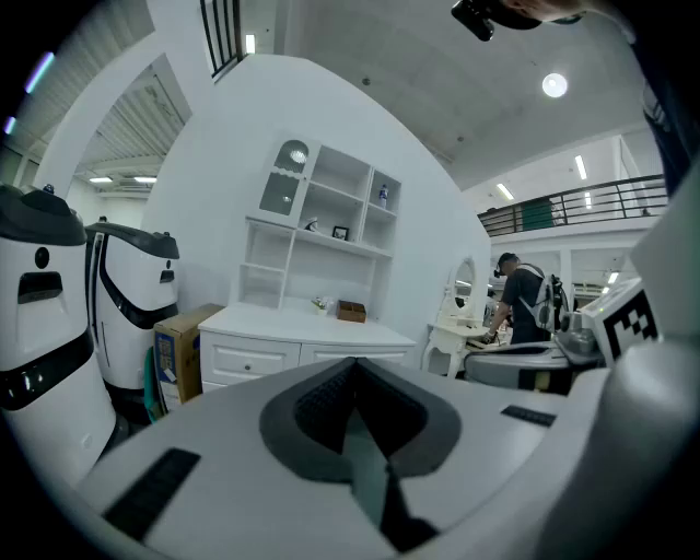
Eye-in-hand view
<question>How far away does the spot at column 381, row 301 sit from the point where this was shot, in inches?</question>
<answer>47.9 in</answer>
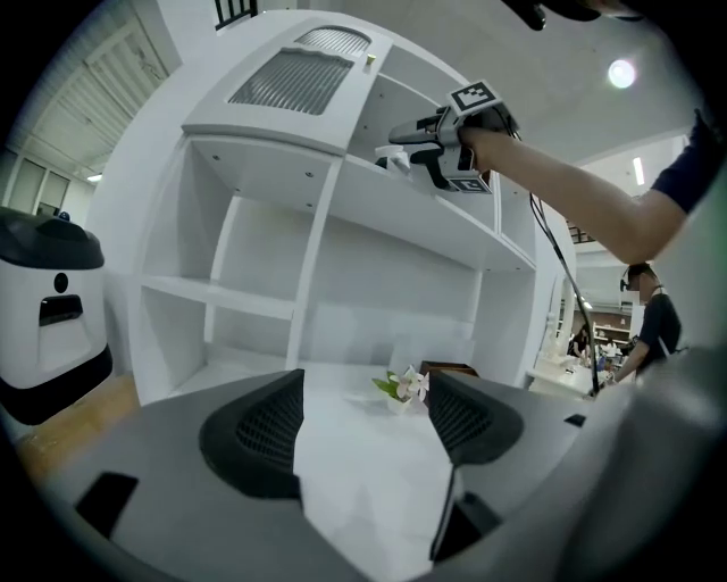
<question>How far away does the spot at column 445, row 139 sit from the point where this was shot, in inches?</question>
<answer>7.1 in</answer>
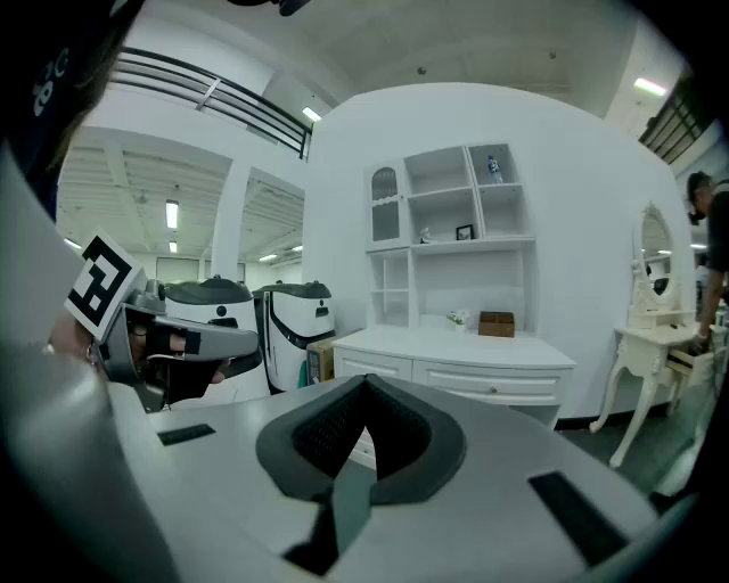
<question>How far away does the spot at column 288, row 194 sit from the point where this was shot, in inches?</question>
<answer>79.1 in</answer>
